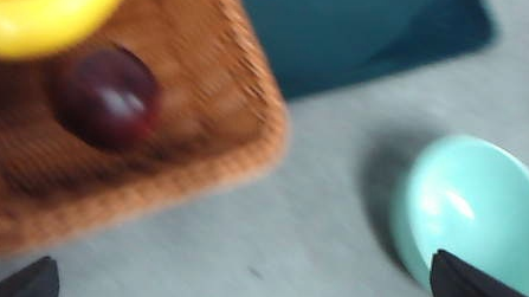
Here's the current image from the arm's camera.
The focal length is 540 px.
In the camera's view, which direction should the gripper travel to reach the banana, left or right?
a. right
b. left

b

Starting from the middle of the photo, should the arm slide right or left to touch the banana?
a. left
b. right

a

